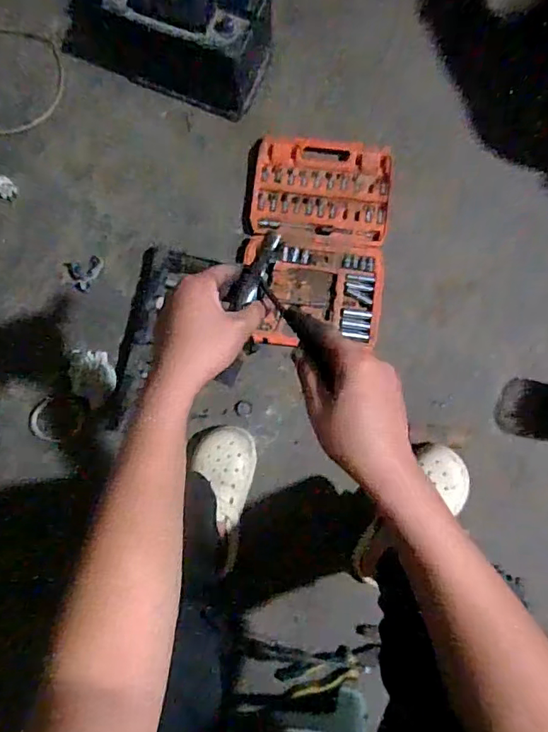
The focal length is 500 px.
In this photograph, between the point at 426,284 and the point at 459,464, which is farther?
the point at 426,284

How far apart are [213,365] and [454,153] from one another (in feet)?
2.562

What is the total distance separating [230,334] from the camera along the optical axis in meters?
0.401

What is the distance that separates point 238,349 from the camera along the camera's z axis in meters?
0.407

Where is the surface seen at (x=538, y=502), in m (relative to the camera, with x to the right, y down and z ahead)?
(0.469, 0.243, 0.880)

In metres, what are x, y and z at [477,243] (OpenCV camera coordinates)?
(0.377, -0.226, 0.935)

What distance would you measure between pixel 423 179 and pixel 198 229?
1.409ft

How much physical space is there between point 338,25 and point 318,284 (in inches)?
21.64

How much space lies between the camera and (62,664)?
0.303m

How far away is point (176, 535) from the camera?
0.368 m

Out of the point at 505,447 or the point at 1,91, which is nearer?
the point at 505,447

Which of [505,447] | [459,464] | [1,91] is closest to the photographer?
[459,464]

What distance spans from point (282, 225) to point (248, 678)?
0.794 metres

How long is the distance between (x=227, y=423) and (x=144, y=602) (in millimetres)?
572

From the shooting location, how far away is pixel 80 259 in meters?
0.943

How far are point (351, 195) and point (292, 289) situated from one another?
210 mm

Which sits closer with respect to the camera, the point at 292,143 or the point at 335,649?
the point at 335,649

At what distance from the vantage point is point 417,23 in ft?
3.351

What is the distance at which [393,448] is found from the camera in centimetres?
35.0

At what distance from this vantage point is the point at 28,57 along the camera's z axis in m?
1.022

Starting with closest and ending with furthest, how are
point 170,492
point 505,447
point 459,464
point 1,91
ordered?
point 170,492
point 459,464
point 505,447
point 1,91

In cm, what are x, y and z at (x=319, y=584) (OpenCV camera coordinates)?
(8.1, 39.0, 88.4)

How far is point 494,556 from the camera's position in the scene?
86.9 centimetres
